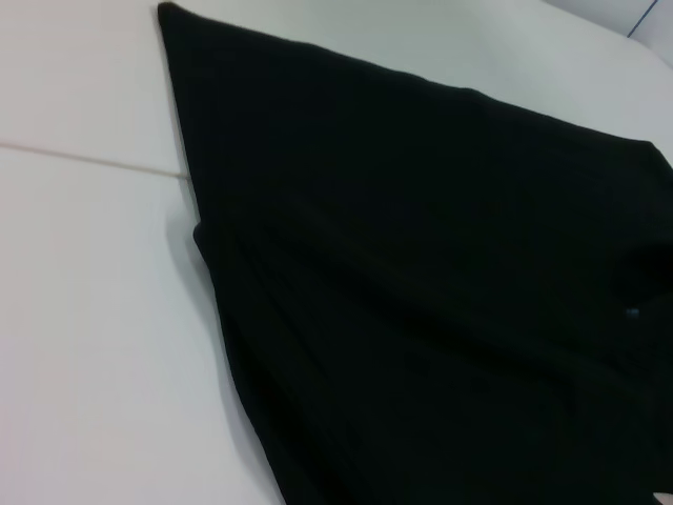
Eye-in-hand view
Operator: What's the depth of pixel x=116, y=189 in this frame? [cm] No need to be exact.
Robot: about 30 cm
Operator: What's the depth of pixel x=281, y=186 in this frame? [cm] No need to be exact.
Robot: about 35 cm
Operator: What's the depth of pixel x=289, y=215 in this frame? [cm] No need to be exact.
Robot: about 32 cm
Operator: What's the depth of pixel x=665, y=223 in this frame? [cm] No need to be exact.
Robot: about 56 cm
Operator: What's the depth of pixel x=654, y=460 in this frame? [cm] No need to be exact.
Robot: about 32 cm
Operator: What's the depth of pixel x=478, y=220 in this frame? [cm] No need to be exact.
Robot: about 42 cm
